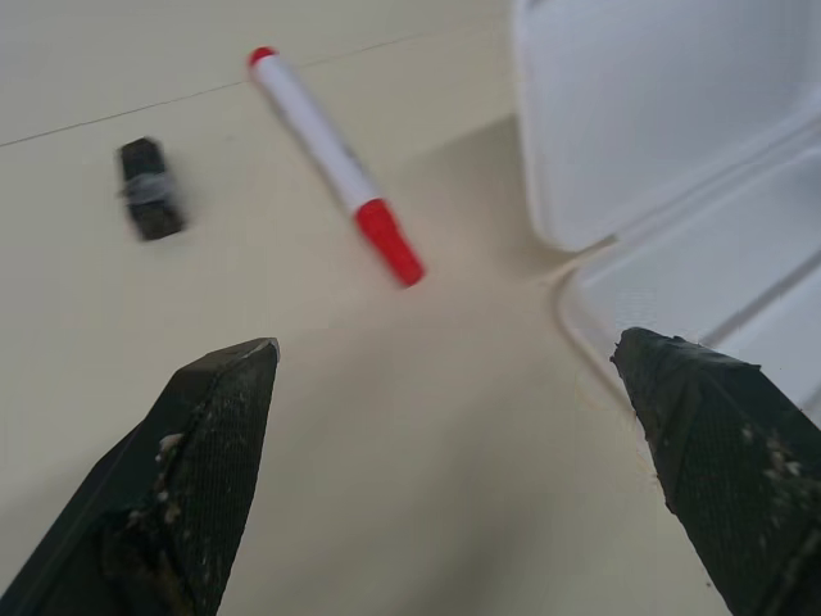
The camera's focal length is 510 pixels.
Camera distance of the red marker? Answer in cm. Spell it out. twenty centimetres
